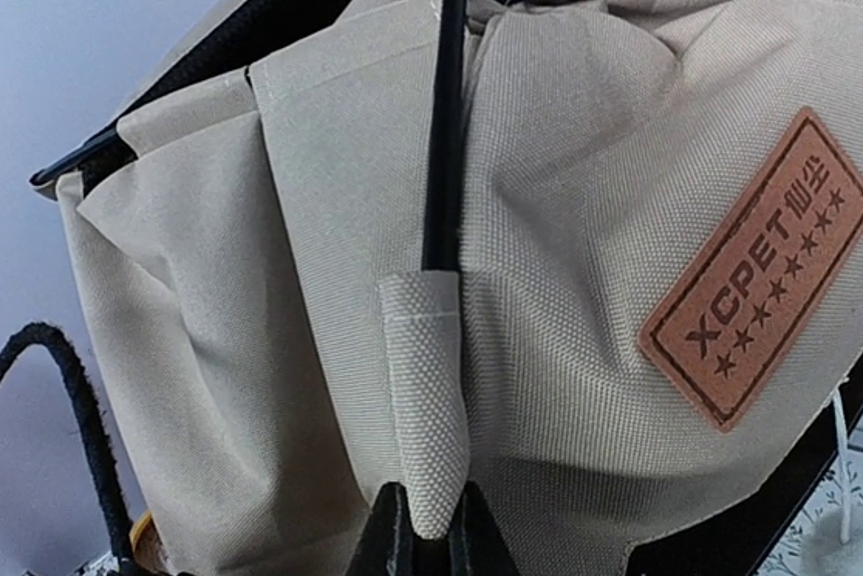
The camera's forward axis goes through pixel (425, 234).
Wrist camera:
the fingertips are the origin. camera axes are x right, y down, z forward. where is the woven beige end pocket, in inches?

(0.0, -1.0, -0.3)

from the fingertips to the orange-brown rectangular label, what's the x, y, z offset in inches? axes are x right, y down, z forward.

(2.9, -1.8, 0.4)

